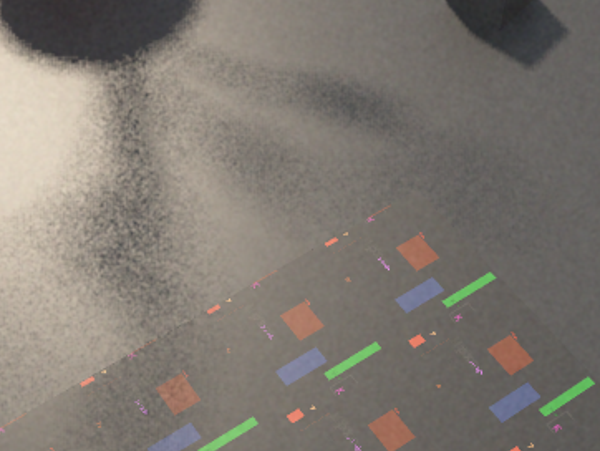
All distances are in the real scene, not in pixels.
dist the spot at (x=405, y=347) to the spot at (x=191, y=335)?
7.9 cm
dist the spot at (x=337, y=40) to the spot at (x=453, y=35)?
5.4 cm
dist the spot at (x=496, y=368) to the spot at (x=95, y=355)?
15.4 cm
